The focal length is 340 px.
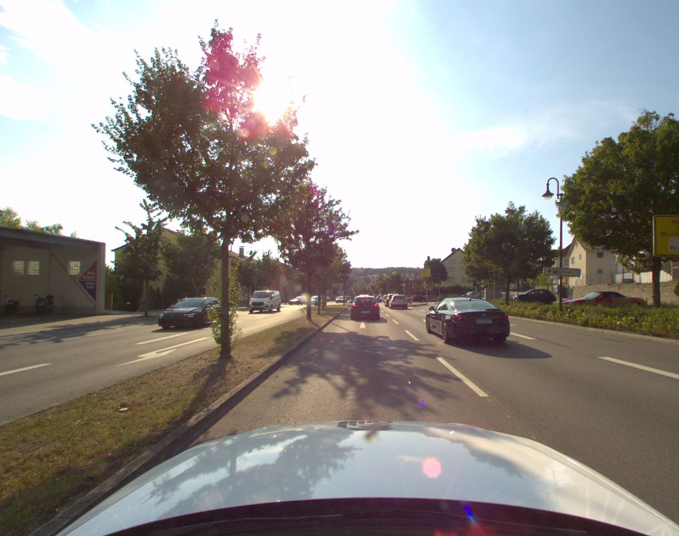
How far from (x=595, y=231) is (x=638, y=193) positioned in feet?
12.2

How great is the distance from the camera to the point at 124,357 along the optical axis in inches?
348

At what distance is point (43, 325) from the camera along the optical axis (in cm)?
1867

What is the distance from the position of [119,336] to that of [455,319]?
12835mm

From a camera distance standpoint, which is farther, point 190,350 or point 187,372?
point 190,350

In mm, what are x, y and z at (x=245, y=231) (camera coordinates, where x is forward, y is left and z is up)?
(7459, 1980, 747)

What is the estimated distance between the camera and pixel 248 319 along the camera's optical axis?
22.2m

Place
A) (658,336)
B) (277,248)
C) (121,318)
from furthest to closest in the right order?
(121,318) > (277,248) > (658,336)

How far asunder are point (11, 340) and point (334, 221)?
1385cm

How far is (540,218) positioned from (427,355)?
20847 millimetres

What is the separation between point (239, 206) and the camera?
256 inches

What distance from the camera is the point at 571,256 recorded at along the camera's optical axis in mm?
66446

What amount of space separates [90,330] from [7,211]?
25786 mm

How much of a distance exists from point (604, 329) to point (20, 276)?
1438 inches

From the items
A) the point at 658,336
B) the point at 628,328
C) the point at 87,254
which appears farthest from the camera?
the point at 87,254

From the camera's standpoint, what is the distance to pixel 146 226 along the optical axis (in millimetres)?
24365

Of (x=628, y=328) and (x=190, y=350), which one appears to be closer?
(x=190, y=350)

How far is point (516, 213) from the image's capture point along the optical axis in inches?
932

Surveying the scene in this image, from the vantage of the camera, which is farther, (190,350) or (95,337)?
(95,337)

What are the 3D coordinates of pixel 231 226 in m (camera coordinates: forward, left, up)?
(7.49, 2.28, 0.86)

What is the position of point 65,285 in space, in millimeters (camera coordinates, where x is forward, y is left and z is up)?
(26150, 19909, -1366)

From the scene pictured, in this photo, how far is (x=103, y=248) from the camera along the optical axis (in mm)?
25991

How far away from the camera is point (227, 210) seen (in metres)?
6.43
